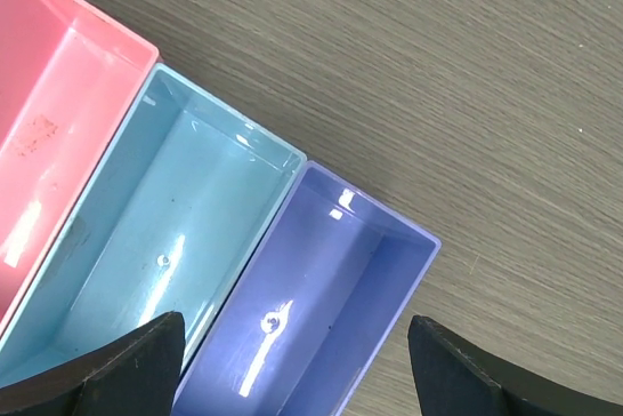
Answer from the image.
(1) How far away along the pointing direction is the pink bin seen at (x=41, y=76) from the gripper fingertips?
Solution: approx. 15.1 cm
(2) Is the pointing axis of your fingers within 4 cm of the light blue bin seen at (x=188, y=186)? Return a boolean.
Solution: false
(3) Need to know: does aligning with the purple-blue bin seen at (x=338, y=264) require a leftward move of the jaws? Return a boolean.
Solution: false
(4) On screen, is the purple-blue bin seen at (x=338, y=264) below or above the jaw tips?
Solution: above
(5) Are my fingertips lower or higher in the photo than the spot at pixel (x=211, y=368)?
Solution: higher
